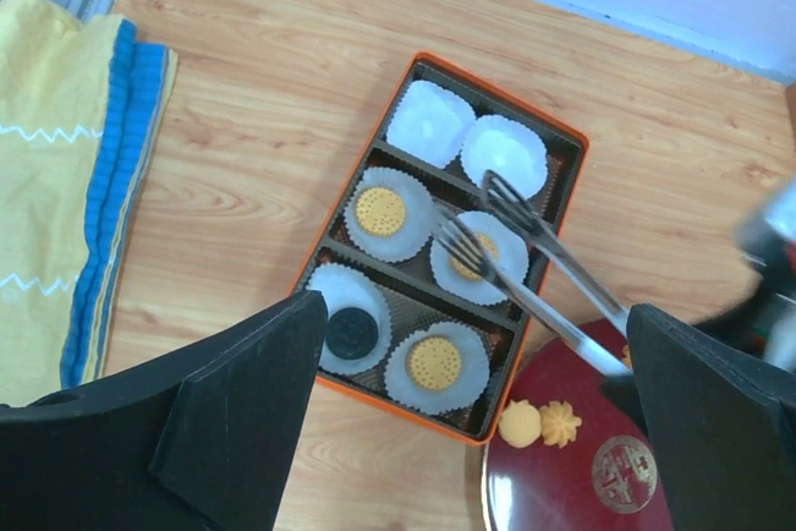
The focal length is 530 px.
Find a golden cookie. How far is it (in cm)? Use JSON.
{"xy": [433, 360], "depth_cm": 47.7}
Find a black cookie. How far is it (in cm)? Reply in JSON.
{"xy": [350, 326], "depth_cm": 46.3}
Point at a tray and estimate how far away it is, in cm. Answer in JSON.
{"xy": [422, 305], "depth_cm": 49.1}
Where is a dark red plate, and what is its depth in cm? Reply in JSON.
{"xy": [583, 485], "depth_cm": 49.4}
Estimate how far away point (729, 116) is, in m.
0.69
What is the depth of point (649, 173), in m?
0.62
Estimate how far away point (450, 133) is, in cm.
54.0
